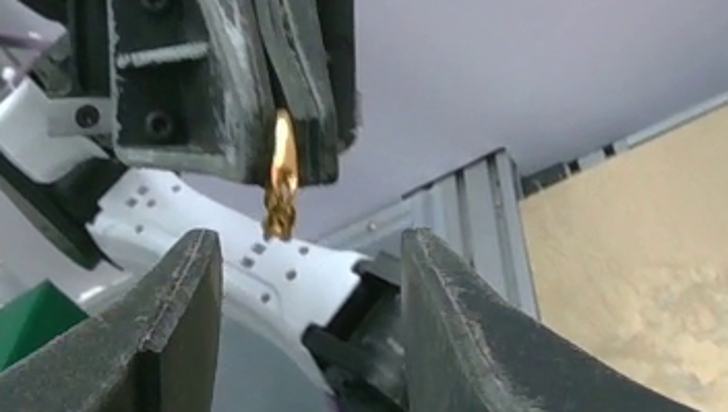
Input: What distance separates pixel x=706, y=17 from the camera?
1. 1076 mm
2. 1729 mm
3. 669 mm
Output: 3
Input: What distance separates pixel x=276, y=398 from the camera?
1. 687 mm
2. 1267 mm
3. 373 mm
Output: 1
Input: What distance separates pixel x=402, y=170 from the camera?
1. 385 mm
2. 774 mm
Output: 2
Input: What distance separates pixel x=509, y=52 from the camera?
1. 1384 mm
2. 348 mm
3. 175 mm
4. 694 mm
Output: 4
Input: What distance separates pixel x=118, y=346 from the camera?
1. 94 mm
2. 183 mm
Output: 1
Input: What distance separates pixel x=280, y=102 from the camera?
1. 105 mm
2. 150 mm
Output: 2
